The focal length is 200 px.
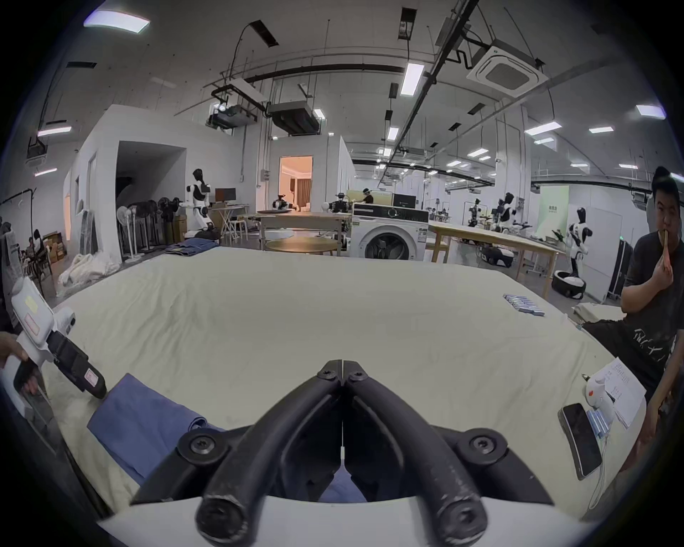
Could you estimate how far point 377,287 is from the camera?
664mm

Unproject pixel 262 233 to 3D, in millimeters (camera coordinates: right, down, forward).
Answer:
(-780, -395, 1855)

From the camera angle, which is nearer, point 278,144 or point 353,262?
point 353,262

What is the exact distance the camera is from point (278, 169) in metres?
5.85

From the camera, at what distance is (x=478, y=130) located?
5.22 meters

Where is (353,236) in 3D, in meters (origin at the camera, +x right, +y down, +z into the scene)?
(0.090, -0.279, 1.499)

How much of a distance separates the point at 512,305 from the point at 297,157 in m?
6.86

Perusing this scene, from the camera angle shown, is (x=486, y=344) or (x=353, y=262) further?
(x=353, y=262)

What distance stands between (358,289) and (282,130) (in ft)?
23.68

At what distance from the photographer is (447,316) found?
0.49 metres

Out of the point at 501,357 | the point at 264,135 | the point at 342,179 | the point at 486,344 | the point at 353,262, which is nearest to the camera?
the point at 501,357

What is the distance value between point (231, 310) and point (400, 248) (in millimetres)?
1354

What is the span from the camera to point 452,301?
0.58 m

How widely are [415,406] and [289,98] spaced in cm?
837.9

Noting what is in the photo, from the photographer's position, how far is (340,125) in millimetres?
7419

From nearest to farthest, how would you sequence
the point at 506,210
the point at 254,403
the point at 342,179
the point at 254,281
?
the point at 254,403 < the point at 254,281 < the point at 506,210 < the point at 342,179

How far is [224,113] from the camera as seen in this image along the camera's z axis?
3.58 metres

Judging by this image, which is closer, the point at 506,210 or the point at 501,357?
the point at 501,357

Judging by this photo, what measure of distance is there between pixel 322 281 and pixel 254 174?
604.3 cm

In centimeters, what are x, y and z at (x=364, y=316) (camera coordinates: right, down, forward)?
(5.5, 10.5, 48.4)

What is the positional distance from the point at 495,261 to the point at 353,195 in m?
5.46

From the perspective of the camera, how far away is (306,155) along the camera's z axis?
564.1cm

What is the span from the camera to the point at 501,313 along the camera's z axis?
19.70 inches
